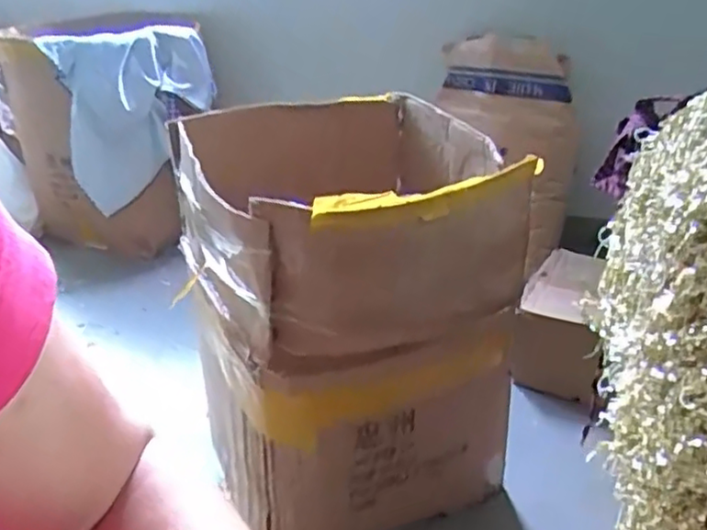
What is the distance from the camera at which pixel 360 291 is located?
0.88 metres

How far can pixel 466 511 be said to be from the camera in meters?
1.17

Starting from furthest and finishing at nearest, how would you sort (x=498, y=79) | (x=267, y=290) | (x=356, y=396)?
(x=498, y=79) → (x=356, y=396) → (x=267, y=290)

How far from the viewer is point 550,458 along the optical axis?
4.428 feet

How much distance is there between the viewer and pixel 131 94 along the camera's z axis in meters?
1.63

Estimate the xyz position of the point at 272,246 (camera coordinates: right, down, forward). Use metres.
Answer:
(-0.096, -0.022, 0.783)

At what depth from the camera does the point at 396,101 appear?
1.11 meters

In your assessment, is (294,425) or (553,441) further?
(553,441)

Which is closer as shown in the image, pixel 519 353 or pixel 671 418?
pixel 671 418

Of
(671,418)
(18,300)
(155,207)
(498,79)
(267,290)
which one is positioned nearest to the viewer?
(18,300)

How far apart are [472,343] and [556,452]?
50.1cm

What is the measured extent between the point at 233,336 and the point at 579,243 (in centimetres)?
122.7

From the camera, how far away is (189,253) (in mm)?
1122

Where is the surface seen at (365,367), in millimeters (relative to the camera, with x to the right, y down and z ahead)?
(18, 143, 914)

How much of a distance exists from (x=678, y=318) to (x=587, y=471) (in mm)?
963

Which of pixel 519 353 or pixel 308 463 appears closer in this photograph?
pixel 308 463

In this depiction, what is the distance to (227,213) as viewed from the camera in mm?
799

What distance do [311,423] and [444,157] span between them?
0.48m

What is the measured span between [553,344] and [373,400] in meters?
0.59

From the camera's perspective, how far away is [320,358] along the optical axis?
913mm

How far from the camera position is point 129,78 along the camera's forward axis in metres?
1.63

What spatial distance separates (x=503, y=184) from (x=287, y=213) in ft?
0.98

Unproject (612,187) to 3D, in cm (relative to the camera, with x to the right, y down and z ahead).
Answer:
(35.3, -10.5, 87.8)
